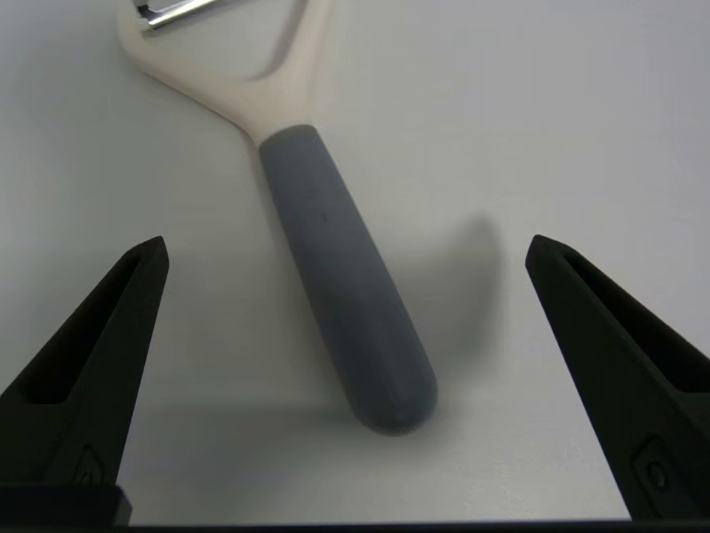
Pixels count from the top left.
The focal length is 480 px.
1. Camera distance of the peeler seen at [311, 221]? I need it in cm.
~12.9 centimeters
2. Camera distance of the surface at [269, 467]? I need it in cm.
~13.9 centimeters
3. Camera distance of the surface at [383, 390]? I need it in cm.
~12.5 centimeters
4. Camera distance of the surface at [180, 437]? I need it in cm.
~13.7 centimeters
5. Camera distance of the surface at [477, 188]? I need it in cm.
~15.4 centimeters
